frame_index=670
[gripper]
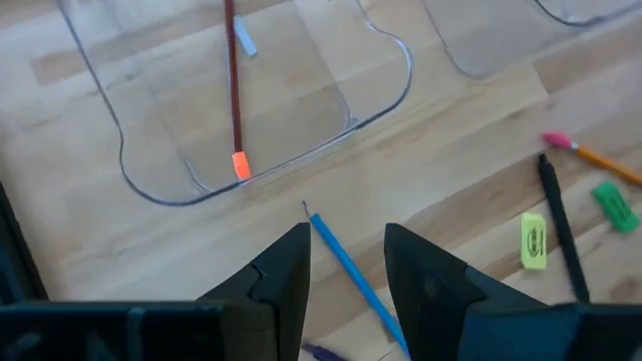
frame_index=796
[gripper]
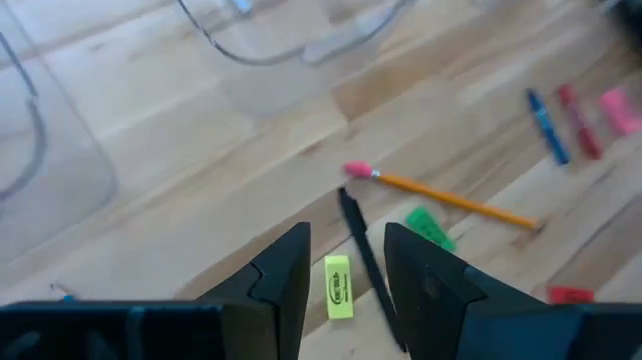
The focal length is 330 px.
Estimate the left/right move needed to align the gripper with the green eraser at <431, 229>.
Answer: Right by 0.087 m.
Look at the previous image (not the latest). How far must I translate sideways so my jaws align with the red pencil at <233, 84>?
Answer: Left by 0.089 m.
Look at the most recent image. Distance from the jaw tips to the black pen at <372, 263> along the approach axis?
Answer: 0.141 m.
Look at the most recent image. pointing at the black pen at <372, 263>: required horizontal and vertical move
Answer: Right by 0.031 m, down by 0.104 m.
